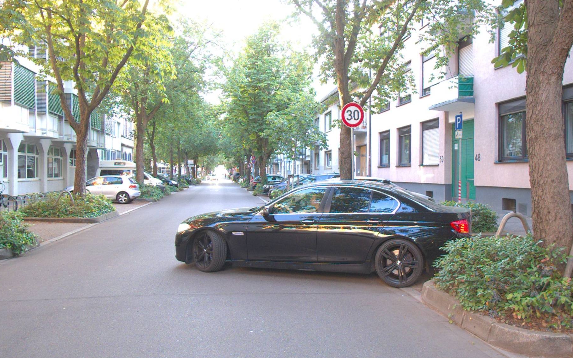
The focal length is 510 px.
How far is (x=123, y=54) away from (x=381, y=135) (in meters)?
15.6

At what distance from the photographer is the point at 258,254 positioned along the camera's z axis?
7887 mm

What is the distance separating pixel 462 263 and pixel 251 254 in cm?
329

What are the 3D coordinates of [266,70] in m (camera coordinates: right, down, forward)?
(-1.42, -7.26, 35.79)

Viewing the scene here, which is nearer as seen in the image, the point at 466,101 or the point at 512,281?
the point at 512,281

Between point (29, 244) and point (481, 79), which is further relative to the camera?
point (481, 79)

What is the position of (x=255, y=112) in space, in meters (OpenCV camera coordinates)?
(-2.19, -4.55, 36.52)

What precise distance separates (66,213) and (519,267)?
15.2 meters

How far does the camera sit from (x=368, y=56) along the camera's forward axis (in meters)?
14.9

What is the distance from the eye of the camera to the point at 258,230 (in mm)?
7861

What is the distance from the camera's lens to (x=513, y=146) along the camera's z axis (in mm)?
17139

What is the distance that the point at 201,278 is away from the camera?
24.7 feet

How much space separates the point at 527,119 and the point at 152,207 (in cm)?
1741

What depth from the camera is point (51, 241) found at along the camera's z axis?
12.5 meters

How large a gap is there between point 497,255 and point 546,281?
62 centimetres

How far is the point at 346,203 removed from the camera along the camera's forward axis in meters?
8.11

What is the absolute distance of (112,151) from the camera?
50340 mm

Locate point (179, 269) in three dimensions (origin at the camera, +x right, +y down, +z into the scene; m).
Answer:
(-1.72, 1.40, 8.26)

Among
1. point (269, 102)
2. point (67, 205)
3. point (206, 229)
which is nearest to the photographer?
point (206, 229)

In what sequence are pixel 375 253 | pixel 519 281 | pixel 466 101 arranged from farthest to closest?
pixel 466 101 → pixel 375 253 → pixel 519 281

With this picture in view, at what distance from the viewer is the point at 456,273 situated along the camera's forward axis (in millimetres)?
6121

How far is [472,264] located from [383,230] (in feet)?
5.31

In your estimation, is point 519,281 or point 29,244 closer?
point 519,281
